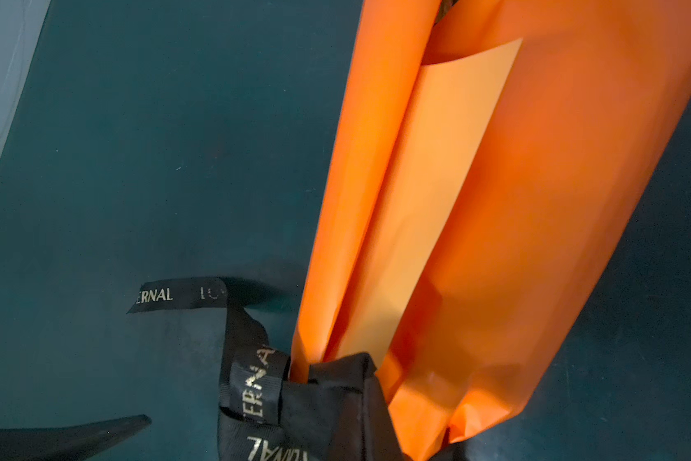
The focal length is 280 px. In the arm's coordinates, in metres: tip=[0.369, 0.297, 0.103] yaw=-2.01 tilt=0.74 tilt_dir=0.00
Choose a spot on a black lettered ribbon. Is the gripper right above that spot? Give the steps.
Black lettered ribbon: at (270, 422)
Where the gripper would land: (402, 347)
Error right in the image ≈ -0.047 m
Error up in the image ≈ -0.021 m
Image right, in the arm's axes = (cos(yaw), sin(yaw)) = (cos(-2.01), sin(-2.01)) = (-0.425, -0.905)
Image up, in the arm's axes = (-sin(yaw), cos(yaw)) = (0.905, -0.425)
Move = error right * image right + error up * image up = -0.047 * (-0.425, -0.905) + (-0.021) * (0.905, -0.425) = (0.001, 0.051) m
Goal = tip + move = (0.369, 0.297) + (0.001, 0.051) = (0.370, 0.348) m
Distance to move = sqrt(0.001^2 + 0.051^2) = 0.051 m
Lined up (within 0.02 m)? 0.051 >= 0.02, so no
